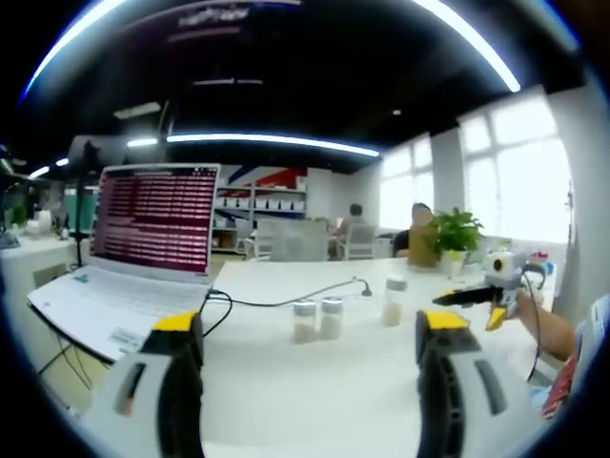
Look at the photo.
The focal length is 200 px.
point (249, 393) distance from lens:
0.20 m
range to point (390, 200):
3.89 m
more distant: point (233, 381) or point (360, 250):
point (360, 250)
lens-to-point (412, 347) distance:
0.32 m
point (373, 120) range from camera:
2.78 m
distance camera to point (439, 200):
2.61 m
